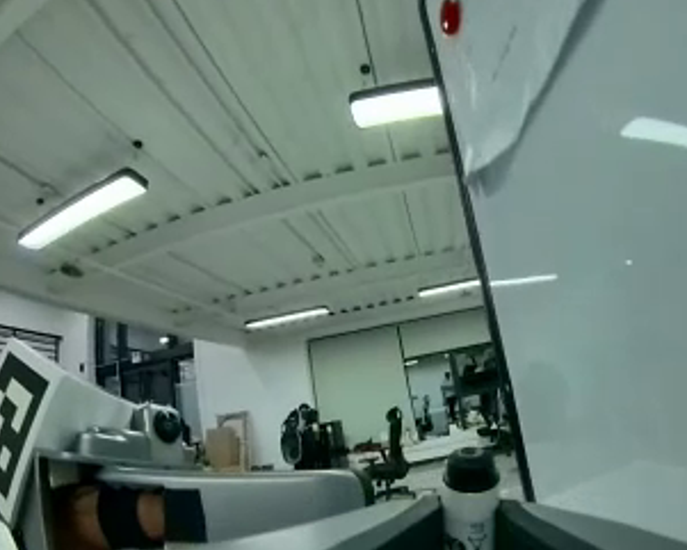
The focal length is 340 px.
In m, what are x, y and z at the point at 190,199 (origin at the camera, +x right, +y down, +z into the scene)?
(-1.211, -0.593, 2.859)

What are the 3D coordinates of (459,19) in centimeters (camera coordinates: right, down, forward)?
(7.2, -20.2, 23.5)

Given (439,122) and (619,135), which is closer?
(619,135)

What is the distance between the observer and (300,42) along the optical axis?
1.692m

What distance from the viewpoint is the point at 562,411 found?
139 millimetres

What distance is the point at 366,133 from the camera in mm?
2335

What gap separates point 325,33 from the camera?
164.2cm

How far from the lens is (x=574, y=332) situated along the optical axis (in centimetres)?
12.1

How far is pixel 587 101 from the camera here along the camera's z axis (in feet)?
0.302

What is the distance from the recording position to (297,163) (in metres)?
2.599

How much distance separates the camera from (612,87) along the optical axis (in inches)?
3.04

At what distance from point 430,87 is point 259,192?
169.4 centimetres

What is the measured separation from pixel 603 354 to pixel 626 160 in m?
0.071

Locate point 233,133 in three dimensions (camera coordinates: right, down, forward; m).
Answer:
(-0.715, -0.879, 2.264)

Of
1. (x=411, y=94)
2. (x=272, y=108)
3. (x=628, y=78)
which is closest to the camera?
(x=628, y=78)

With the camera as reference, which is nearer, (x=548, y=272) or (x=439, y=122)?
(x=548, y=272)

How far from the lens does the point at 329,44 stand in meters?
1.703

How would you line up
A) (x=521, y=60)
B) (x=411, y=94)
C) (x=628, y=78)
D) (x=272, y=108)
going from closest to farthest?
(x=628, y=78) → (x=521, y=60) → (x=411, y=94) → (x=272, y=108)

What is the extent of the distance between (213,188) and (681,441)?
2.998 meters

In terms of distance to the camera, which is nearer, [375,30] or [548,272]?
[548,272]

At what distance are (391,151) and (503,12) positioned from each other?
2.499 m

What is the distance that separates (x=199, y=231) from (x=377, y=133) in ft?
5.277

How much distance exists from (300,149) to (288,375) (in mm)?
3619
